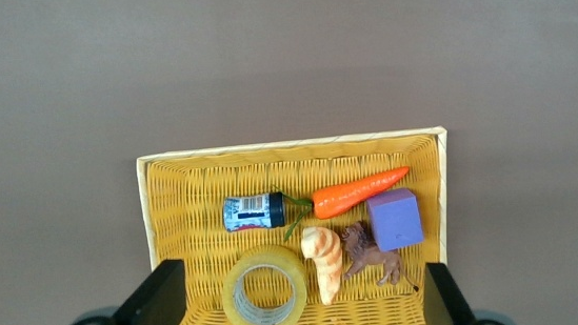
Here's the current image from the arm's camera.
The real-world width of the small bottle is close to 4.1 cm.
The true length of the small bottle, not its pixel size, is 7.8 cm.
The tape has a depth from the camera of 54.3 cm.
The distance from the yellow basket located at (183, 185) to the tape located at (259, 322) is 21.2 cm.
